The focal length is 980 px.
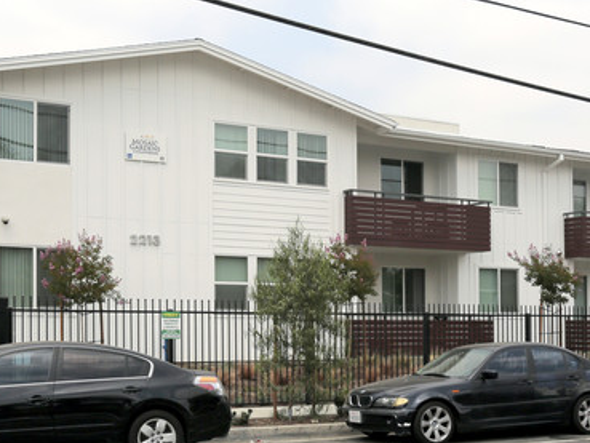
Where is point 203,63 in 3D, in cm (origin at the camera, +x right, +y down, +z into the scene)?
(-215, -373, 2307)

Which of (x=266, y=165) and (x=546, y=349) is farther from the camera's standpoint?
(x=266, y=165)

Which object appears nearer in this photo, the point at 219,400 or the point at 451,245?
the point at 219,400

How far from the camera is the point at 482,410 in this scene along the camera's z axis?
13.6m

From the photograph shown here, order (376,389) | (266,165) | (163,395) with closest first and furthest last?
1. (163,395)
2. (376,389)
3. (266,165)

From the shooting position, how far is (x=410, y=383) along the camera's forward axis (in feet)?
44.9

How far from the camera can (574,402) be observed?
14.4 metres

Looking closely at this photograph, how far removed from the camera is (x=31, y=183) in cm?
2087

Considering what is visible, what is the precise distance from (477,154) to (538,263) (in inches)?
204

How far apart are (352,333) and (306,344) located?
227 cm

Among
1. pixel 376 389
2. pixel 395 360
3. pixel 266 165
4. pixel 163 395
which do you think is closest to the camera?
pixel 163 395

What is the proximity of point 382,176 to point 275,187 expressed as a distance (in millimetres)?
5390

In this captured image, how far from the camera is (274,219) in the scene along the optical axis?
23806 mm

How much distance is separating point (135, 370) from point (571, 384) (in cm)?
657

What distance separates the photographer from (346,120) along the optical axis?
25076 mm

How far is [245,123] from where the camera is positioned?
2362 cm

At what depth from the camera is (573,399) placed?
47.1ft

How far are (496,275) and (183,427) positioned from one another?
1825 cm

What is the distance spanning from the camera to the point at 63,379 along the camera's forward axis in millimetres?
11241

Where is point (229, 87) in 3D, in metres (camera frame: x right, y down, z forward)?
(-1.56, -3.21, 23.39)

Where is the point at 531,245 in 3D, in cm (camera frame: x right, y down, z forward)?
(664, 67, 2766)

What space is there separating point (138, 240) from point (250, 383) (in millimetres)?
4881

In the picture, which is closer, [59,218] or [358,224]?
[59,218]
